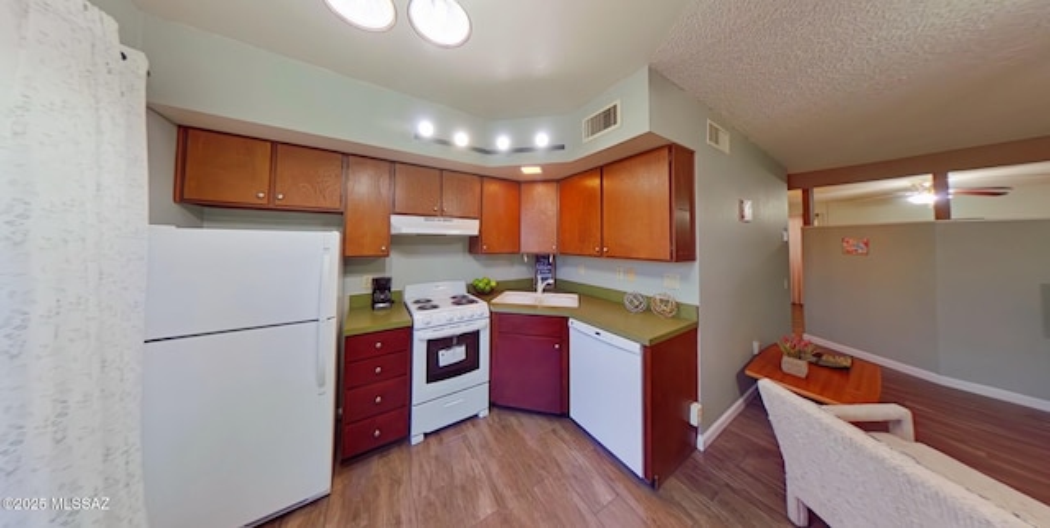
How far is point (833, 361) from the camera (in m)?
2.324
